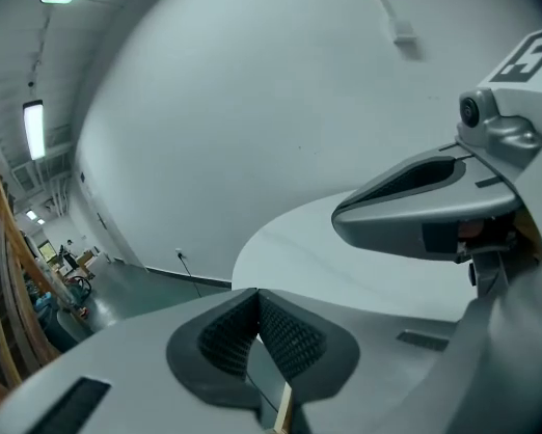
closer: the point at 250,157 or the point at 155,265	The point at 250,157.
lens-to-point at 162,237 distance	130.6 centimetres.
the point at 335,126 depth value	54.9 centimetres.
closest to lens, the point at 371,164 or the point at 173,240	The point at 371,164.
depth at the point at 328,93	49.8 centimetres.
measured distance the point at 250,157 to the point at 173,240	107.1 centimetres.
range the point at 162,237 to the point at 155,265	76.5 centimetres.
